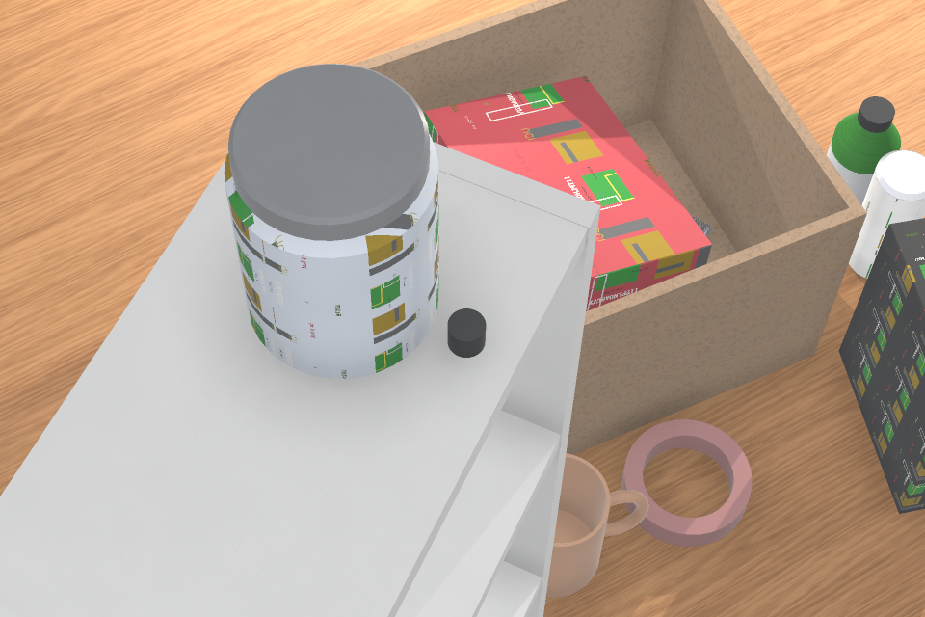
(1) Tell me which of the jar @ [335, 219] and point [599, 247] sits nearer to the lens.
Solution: The jar @ [335, 219].
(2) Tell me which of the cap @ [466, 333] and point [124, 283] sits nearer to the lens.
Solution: The cap @ [466, 333].
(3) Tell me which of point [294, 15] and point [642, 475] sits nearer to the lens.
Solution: Point [642, 475].
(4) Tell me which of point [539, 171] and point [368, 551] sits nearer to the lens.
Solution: Point [368, 551].
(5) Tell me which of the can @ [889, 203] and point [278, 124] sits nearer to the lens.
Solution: Point [278, 124].
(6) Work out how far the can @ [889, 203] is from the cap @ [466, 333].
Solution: 80cm.
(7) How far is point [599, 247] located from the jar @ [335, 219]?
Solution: 70cm.
